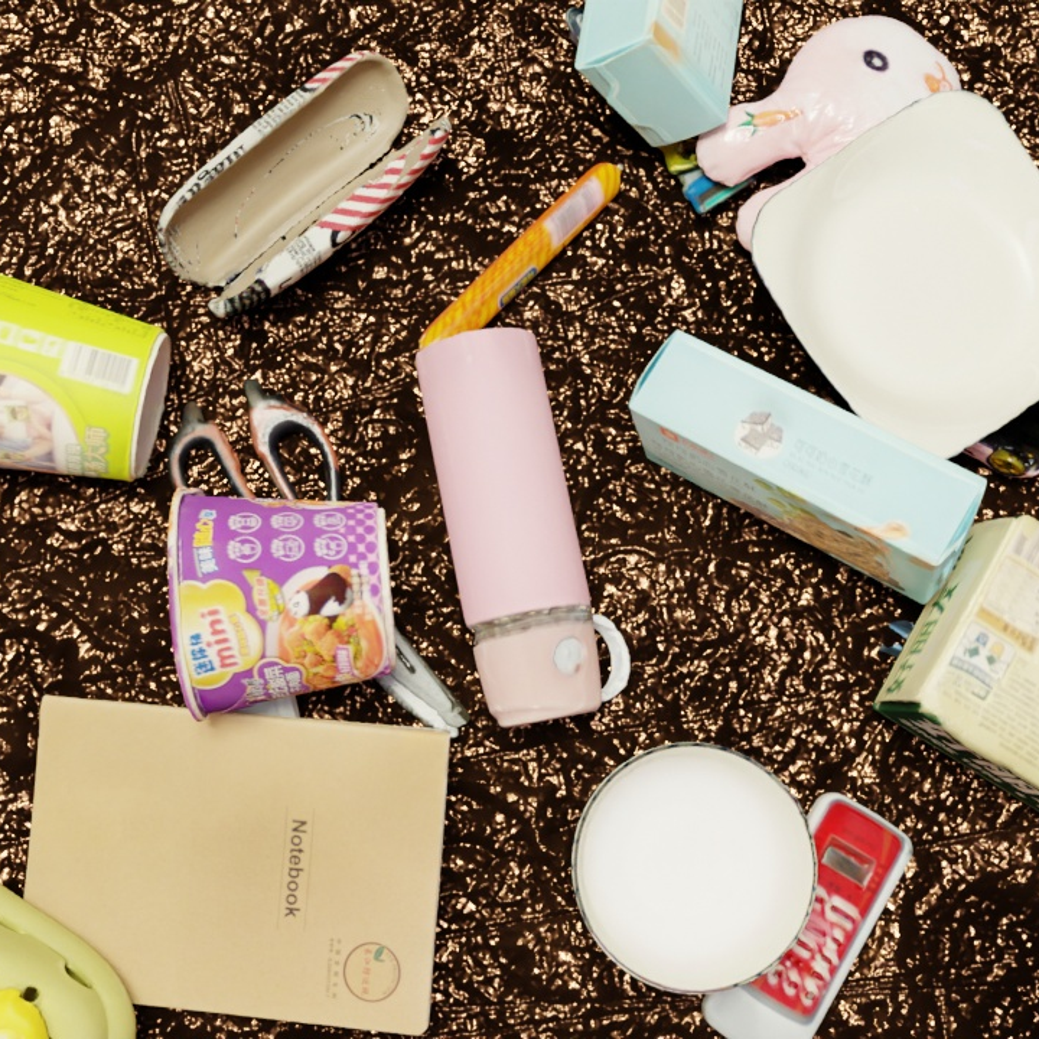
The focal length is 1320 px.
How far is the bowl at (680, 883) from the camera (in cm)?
65.5
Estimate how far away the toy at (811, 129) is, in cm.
72.8
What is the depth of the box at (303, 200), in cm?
70.4
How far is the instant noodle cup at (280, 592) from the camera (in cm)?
63.6
